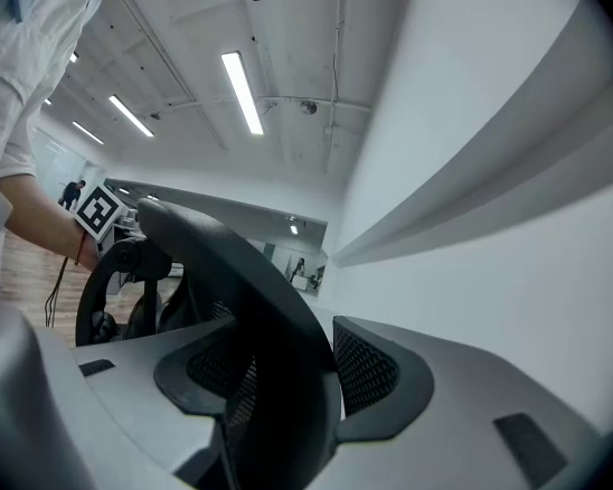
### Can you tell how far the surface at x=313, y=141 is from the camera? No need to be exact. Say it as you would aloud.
two hundred fifty-five centimetres

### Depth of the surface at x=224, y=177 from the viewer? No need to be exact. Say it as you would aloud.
three hundred twenty-six centimetres

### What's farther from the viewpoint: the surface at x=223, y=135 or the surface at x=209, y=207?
the surface at x=209, y=207

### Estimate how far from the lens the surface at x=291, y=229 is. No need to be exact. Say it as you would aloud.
five hundred forty-eight centimetres

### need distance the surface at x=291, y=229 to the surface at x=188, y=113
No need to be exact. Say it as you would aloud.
four hundred twenty-four centimetres

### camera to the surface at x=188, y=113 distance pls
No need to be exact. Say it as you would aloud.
two hundred forty centimetres

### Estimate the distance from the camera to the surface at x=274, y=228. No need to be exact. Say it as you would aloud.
five hundred thirty-nine centimetres

